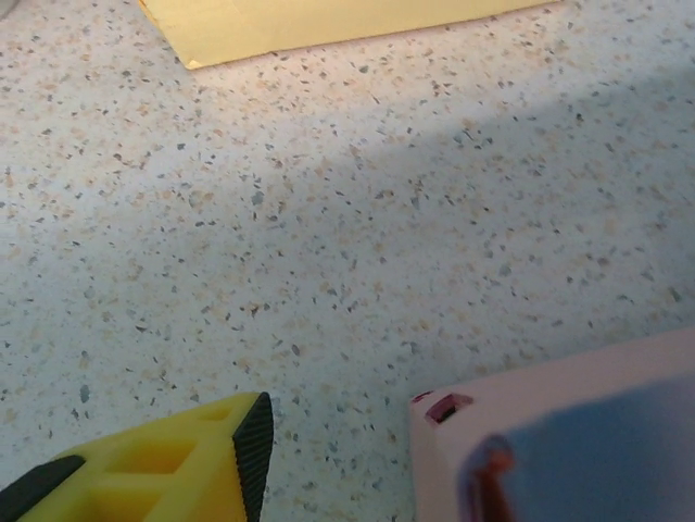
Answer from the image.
The camera is separated from the pale yellow box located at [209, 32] by 15.1 centimetres.
With the gripper as reference, the pale yellow box sits to the left.
Pointing the TCP at the pale yellow box means moving it in the image up.
